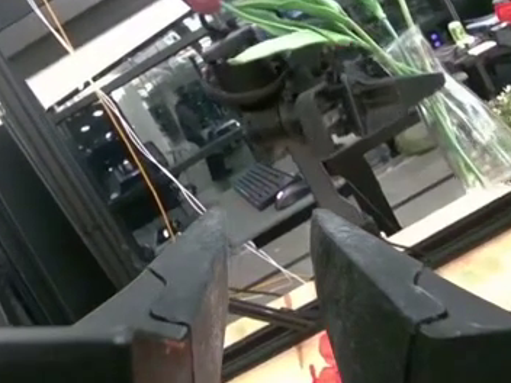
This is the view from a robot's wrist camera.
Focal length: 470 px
The arm must reach the vase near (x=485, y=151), starting from the leaf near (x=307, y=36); which direction across the image is that, right or left?
Right

If this picture were projected onto a screen, which side would the vase be on for the audience in front: left or right?
Right

Scanning upward from the bottom edge of the image, which of the leaf or the vase do you hit last?
The leaf

